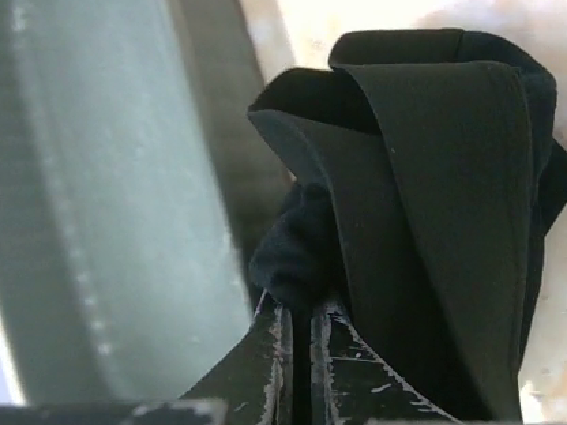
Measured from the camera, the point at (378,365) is 9.3 centimeters away.
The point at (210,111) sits 23.7 centimeters from the camera.
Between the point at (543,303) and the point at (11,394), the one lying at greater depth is the point at (11,394).
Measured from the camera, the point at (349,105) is 14.6 centimeters away.
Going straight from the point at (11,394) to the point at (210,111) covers 53.8 centimeters.
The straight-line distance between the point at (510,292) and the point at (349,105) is 5.9 centimeters.
